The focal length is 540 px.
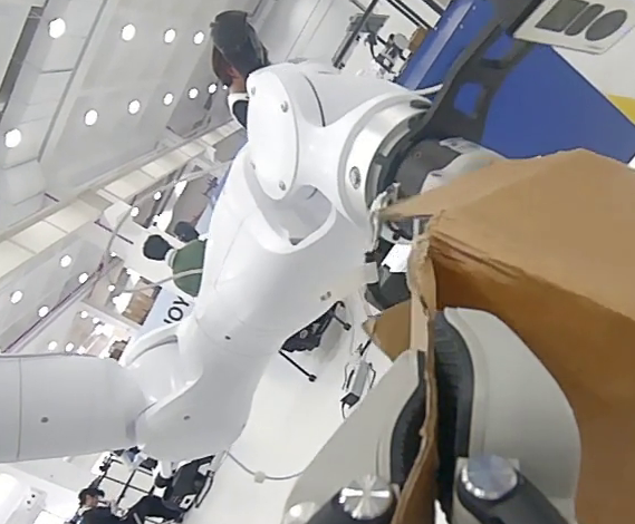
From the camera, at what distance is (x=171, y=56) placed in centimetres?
714.5

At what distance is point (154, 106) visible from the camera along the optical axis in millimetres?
7226

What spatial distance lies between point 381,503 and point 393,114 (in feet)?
0.81

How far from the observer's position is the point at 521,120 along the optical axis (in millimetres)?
1341

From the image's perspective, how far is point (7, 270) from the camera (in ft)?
20.02

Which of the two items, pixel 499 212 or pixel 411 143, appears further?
pixel 411 143

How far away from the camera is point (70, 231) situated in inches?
258.38

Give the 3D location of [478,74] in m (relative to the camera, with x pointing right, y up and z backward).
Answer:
(0.081, 0.092, -0.270)

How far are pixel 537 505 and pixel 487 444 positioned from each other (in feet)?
0.06

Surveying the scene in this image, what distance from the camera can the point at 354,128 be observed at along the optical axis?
303 mm

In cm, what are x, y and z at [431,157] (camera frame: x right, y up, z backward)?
(5.8, 5.0, -26.5)

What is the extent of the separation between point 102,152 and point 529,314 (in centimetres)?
753.7

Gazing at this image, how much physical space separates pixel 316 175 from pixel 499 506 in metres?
0.27

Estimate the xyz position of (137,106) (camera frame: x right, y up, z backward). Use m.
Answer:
(-2.061, 1.820, -7.148)

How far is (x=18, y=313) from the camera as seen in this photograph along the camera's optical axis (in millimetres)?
6436

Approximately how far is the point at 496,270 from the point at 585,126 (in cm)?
144.6

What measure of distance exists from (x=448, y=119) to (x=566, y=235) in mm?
161

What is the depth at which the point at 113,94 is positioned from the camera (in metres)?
6.88

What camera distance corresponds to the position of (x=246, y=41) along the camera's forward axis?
2.36 meters
